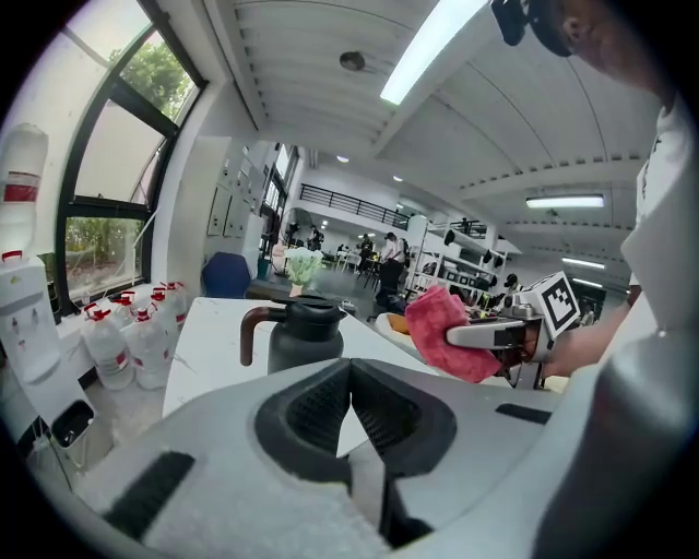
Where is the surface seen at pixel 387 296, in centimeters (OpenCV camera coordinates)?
(61.9, 30.7, 264.7)

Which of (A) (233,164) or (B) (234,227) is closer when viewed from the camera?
(A) (233,164)

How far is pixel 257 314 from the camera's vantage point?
0.234 metres

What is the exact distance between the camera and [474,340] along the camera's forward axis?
6.52 inches

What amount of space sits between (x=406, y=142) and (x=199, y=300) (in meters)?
3.031

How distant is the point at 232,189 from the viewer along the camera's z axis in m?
1.337

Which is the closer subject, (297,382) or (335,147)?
(297,382)

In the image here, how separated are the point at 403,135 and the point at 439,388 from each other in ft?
9.566

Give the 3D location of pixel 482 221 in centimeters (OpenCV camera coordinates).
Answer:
(320.9, -137.3, 323.4)

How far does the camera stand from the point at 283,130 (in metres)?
2.077

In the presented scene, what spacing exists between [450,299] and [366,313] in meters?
2.917

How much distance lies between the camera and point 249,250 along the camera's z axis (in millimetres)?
2198

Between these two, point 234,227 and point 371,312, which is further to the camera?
point 371,312

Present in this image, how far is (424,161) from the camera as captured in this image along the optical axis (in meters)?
2.362

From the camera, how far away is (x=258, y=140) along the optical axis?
2105 millimetres

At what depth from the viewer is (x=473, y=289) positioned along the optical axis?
2870 mm

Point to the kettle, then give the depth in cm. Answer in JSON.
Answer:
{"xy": [304, 336], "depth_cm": 23.9}

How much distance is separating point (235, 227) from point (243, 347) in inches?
75.80
